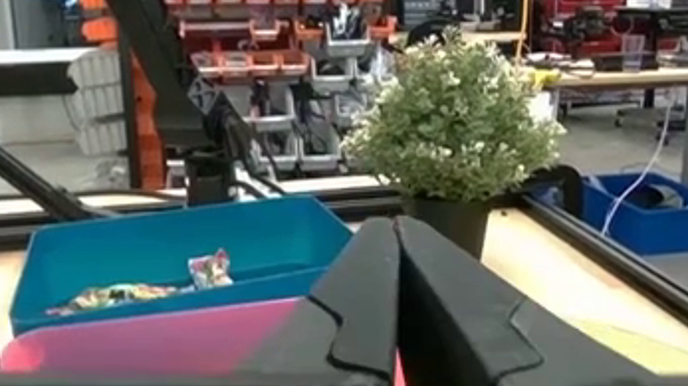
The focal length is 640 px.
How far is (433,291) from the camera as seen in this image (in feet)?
0.26

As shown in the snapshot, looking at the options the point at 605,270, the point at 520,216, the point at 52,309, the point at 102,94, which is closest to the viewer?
the point at 52,309

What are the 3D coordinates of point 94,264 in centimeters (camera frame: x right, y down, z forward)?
(-23.3, 6.6, 59.7)

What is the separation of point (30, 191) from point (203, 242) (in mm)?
231

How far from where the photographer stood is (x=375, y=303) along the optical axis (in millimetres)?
74

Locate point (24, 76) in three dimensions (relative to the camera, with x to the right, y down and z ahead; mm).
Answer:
(-1943, -710, 3767)

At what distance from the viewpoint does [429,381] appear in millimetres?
83

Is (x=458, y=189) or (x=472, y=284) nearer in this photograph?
(x=472, y=284)

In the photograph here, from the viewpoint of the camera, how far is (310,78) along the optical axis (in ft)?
8.99

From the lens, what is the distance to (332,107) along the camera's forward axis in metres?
2.84

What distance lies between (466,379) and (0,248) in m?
0.77

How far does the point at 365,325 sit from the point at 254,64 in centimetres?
272.2

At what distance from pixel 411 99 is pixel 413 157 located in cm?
5.2

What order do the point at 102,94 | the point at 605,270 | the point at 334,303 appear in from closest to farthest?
1. the point at 334,303
2. the point at 605,270
3. the point at 102,94

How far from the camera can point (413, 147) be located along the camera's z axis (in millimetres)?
552

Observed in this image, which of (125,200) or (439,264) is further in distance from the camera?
(125,200)

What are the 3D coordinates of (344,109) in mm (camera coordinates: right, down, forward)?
(-2, -372, 2812)

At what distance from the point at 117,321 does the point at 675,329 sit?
430 mm

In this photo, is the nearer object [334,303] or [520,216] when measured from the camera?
[334,303]

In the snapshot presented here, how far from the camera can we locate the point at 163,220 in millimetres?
615

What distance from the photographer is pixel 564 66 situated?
3271 mm

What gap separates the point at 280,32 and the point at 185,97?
2173 mm

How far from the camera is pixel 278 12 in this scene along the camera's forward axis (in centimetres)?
273.5
